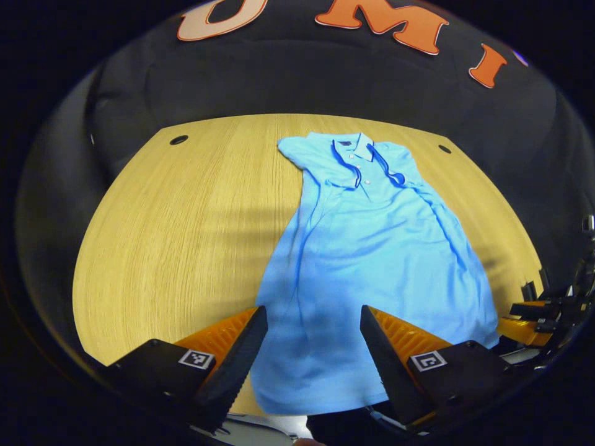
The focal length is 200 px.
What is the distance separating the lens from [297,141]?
0.394 m

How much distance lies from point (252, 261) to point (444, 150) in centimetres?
72.1

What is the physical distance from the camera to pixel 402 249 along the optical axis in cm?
26.2

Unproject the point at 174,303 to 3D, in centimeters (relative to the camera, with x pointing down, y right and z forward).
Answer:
(11.6, -16.4, 20.3)

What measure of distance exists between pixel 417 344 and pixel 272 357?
16.6cm

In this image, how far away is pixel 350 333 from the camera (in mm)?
190

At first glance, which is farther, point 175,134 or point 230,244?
point 175,134

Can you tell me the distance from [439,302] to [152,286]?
1.336 ft

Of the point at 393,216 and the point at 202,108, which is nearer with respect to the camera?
the point at 393,216

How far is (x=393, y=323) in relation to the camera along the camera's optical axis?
10.5cm

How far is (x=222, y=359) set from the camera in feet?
0.231

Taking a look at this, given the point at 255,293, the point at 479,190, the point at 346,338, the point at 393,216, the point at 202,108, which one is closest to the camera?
the point at 346,338

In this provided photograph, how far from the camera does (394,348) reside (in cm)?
7.6

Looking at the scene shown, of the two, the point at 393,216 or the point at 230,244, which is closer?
the point at 230,244

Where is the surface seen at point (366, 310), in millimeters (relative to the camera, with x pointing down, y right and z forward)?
(77, 52, 133)

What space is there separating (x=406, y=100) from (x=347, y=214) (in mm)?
547

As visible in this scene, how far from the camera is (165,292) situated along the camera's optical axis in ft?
0.688

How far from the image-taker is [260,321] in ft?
0.436

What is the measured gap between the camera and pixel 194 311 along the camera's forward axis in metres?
0.201

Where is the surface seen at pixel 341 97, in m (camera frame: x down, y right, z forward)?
(-0.437, 0.122, 0.480)

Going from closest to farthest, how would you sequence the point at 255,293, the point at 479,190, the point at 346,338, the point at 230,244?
the point at 346,338
the point at 255,293
the point at 230,244
the point at 479,190

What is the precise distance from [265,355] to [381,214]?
0.942 ft

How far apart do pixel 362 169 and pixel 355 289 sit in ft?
0.867
